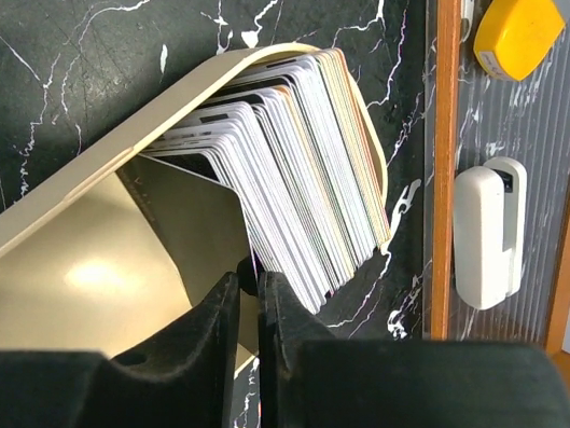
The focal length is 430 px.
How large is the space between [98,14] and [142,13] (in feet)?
0.052

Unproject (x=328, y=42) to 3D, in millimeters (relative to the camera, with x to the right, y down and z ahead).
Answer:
(20, -82, 205)

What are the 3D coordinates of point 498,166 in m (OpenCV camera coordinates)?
(0.138, -0.031, 0.278)

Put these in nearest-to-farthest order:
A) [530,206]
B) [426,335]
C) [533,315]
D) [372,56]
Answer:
1. [372,56]
2. [426,335]
3. [530,206]
4. [533,315]

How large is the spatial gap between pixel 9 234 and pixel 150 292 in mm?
78

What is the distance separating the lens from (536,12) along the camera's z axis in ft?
0.794

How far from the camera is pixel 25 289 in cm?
15.9

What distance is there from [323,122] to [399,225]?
0.433ft

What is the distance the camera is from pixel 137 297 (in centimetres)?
18.7

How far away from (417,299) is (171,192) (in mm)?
217

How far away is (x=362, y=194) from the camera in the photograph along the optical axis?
180mm

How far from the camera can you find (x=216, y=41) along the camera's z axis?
6.90 inches

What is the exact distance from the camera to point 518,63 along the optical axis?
0.820 ft

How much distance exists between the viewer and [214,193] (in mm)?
138

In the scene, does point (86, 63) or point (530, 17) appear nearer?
point (86, 63)

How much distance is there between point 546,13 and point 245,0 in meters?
0.180

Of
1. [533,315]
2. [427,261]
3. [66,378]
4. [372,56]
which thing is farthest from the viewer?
[533,315]

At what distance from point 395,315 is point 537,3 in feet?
0.674

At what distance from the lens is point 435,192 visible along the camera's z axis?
0.250 metres

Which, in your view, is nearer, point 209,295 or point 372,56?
point 209,295

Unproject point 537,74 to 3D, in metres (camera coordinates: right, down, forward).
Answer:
(0.176, -0.097, 0.301)

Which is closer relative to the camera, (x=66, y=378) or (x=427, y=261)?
(x=66, y=378)

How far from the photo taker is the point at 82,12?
0.147 metres
